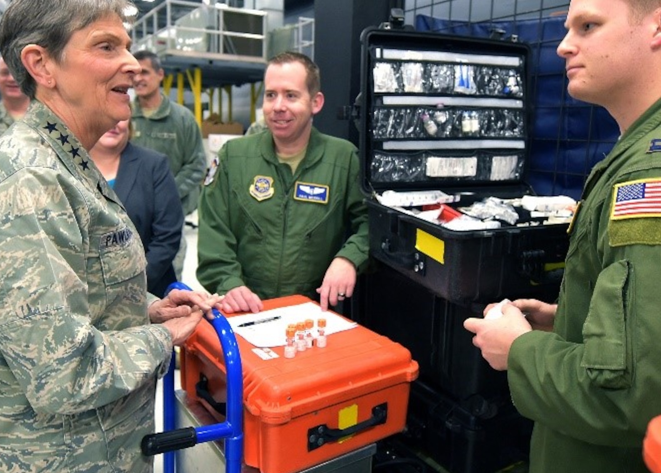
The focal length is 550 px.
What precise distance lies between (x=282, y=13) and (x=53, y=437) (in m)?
11.4

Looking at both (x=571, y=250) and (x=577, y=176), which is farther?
(x=577, y=176)

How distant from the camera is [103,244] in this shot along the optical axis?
1052 mm

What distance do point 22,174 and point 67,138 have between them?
6.2 inches

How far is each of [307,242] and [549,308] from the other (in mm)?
959

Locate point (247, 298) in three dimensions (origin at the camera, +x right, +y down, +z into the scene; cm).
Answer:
(-25, 19, 167)

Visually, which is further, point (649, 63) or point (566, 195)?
point (566, 195)

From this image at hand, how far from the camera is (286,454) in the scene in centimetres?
124

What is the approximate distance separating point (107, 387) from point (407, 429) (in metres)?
1.21

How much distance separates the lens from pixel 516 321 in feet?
3.42

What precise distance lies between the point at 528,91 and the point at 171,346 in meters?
1.71

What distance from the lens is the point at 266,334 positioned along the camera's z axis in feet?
4.82

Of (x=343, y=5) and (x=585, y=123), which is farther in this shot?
(x=343, y=5)

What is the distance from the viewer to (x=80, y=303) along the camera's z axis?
982mm

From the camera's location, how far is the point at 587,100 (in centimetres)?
102

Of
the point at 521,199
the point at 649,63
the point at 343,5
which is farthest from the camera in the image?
the point at 343,5

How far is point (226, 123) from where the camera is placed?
1078cm

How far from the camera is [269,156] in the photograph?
2.04 metres

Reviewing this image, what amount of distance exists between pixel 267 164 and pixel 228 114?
11.8 meters

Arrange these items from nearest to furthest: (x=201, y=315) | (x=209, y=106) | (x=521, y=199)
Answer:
(x=201, y=315) < (x=521, y=199) < (x=209, y=106)

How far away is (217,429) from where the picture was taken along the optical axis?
3.94 feet

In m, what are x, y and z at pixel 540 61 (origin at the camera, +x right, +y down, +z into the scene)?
(0.87, -0.73, 2.24)

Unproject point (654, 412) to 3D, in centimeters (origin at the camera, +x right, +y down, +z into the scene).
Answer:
(46, 25, 79)
